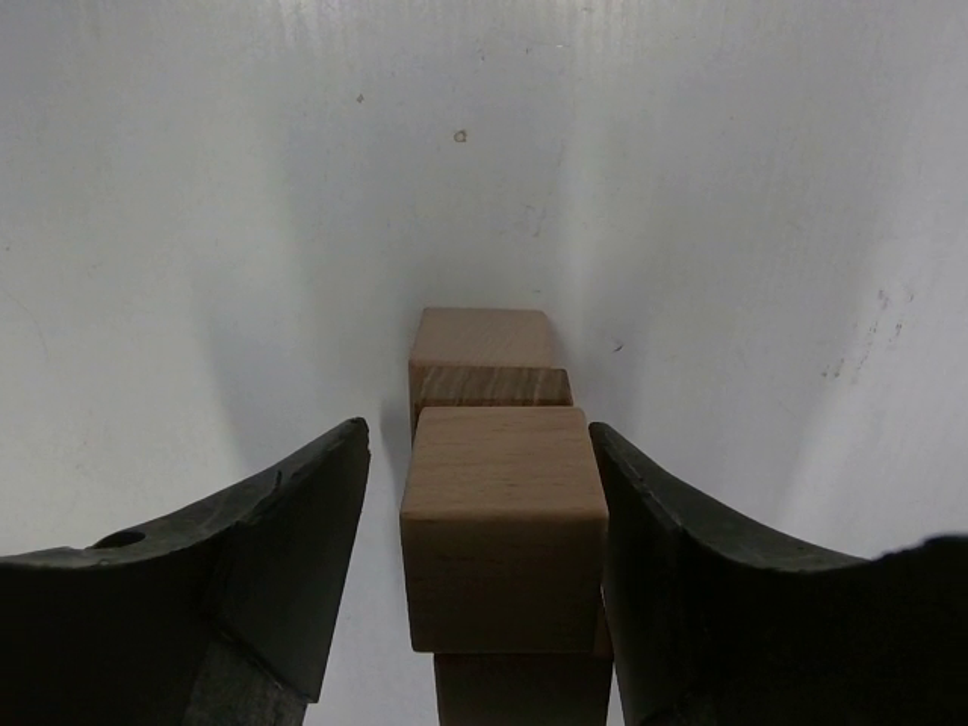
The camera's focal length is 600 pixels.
I need to line up with the light tan cube @ [502, 522]. How far sideways? I need it in meters. Return JSON. Use signs: + is right.
Answer:
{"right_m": 0.007}
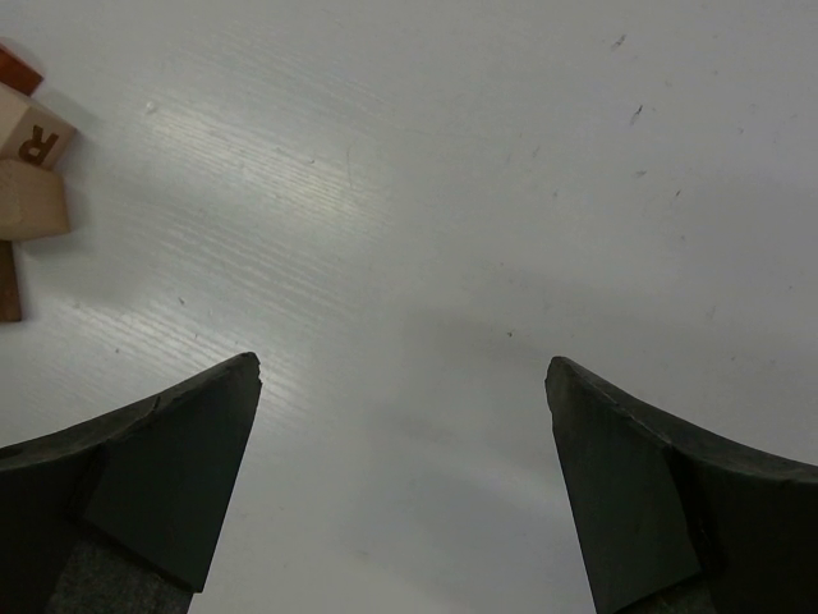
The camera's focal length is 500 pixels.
I need to line up with the lettered block @ [33, 137]. How far sideways? I need it in meters. Return JSON. Count right as positive.
Answer:
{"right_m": -0.178}
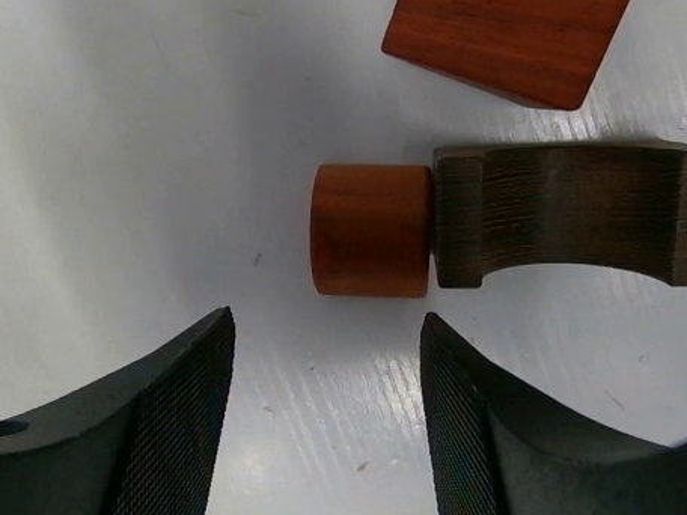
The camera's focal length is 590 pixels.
I need to line up with the dark arch block. How far sideways? I need it in meters. Return JSON. Count right as positive.
Answer:
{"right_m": 0.059}
